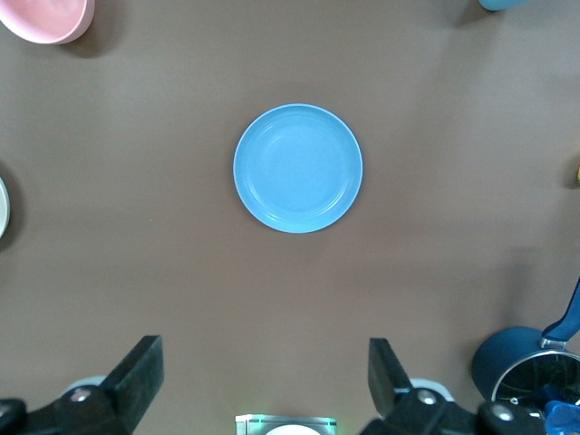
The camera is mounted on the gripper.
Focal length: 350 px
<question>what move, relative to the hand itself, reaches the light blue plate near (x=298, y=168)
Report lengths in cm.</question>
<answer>Right: 2.5 cm; up: 9.4 cm; forward: 40.9 cm.</answer>
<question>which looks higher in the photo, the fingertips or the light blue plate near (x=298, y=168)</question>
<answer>The light blue plate near (x=298, y=168).</answer>
